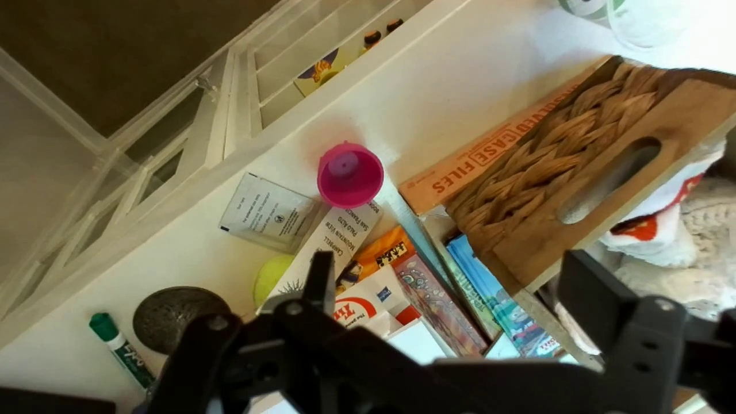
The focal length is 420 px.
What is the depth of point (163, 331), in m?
0.418
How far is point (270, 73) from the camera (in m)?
0.954
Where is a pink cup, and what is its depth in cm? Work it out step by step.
Position in the image: (351, 168)
Edge pixels: (318, 170), (382, 181)
Size in pixels = √((382 - 318)² + (181 - 170)²) = 65 px
Actual size ≈ 5.8 cm
Distance = focal length × actual size / size in pixels = 420 × 5.8 / 65 = 37.5 cm
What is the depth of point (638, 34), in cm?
28.6
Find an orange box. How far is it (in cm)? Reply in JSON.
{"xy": [438, 183], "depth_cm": 39.0}
